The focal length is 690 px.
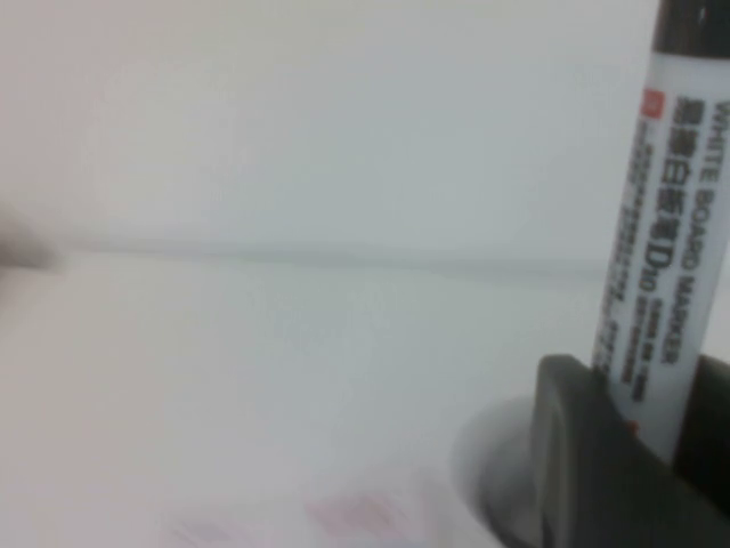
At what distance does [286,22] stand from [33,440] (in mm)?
440

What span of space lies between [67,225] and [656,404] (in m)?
0.879

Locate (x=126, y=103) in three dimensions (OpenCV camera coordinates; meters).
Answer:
(-0.234, -0.182, 0.708)

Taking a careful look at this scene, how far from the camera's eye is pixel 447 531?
471 mm

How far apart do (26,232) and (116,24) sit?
1.263 ft

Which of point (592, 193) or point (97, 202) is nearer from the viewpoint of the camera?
point (592, 193)

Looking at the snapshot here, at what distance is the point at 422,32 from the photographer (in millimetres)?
561

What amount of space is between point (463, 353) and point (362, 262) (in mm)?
185

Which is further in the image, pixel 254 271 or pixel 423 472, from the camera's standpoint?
pixel 254 271

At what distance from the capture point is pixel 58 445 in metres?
0.622

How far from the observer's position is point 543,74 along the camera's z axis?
55.7 cm

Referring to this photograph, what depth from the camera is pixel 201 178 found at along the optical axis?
2.455 feet

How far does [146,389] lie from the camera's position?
66.1 cm

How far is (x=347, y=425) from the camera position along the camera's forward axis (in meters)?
0.584

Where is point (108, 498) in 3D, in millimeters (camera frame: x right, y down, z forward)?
(-196, 172, 552)

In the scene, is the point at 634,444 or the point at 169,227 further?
the point at 169,227

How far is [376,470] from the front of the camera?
1.749ft

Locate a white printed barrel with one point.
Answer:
[650,252]
